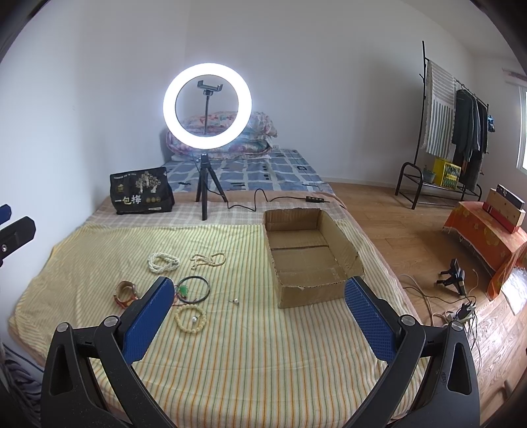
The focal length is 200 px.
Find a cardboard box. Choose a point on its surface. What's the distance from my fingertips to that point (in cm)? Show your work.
Where the fingertips would meet: pixel (260, 275), depth ≈ 12.9 cm
Cardboard box: pixel (312, 256), depth ≈ 45.7 cm
Ahead = object depth - fingertip depth = 45.7 - 12.9 = 32.8 cm
Right of the fingertips ≈ 12.2 cm
Down from the fingertips ≈ 5.0 cm
Distance = √(ahead² + right² + down²) = √(32.8² + 12.2² + 5.0²) = 35.4 cm
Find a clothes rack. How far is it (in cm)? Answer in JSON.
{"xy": [407, 195], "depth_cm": 170.4}
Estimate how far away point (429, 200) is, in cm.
167.1
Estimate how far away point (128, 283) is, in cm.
34.2
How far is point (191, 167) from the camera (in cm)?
115.4
